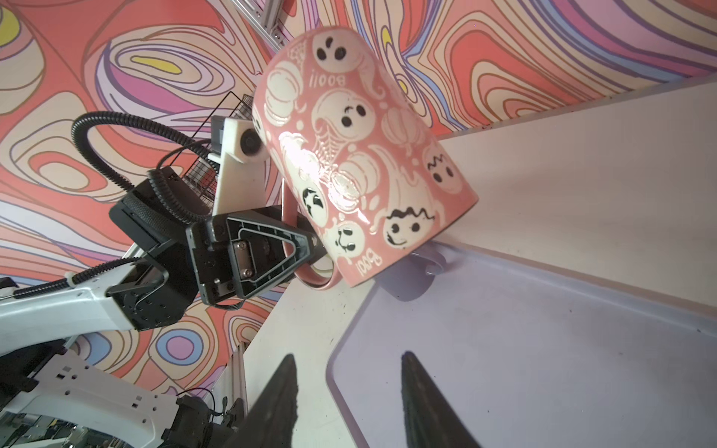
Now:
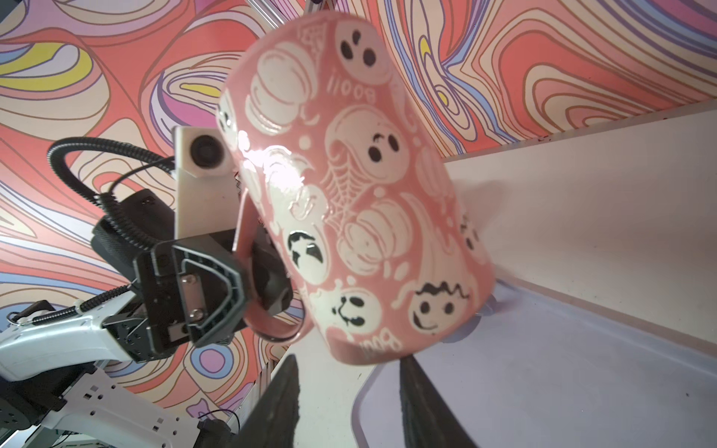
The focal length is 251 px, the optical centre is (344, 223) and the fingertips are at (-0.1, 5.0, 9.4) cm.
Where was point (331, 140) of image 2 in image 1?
[315, 119]
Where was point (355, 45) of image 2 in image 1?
[328, 48]
